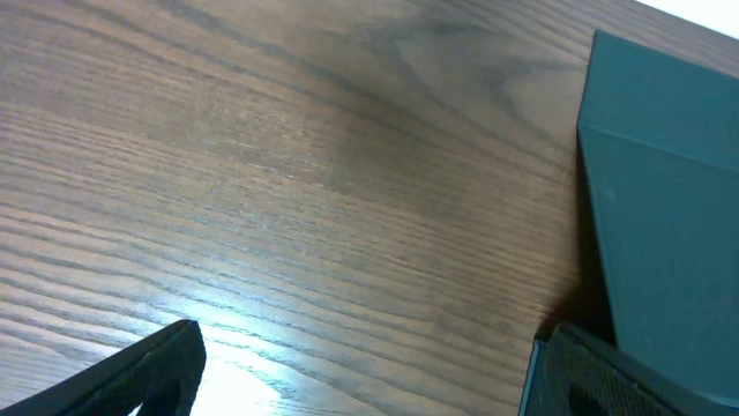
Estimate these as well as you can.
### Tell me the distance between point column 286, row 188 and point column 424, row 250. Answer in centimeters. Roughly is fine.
10 centimeters.

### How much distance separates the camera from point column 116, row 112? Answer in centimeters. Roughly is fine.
24 centimeters.

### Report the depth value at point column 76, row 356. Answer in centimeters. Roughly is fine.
23 centimeters.

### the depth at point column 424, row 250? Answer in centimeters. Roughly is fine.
27 centimeters.

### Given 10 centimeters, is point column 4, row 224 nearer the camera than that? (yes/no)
No.

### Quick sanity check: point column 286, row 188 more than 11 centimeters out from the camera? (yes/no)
Yes.

